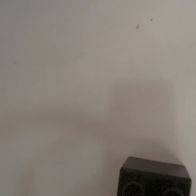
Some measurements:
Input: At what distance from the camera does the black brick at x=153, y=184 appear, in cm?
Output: 7.7 centimeters
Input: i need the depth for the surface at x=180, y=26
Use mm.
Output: 99 millimeters
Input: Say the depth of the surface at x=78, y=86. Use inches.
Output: 4.6 inches
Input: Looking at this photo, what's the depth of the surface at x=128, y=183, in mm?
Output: 79 millimeters
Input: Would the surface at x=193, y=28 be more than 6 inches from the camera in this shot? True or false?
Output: false
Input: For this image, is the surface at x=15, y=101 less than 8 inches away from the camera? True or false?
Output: true
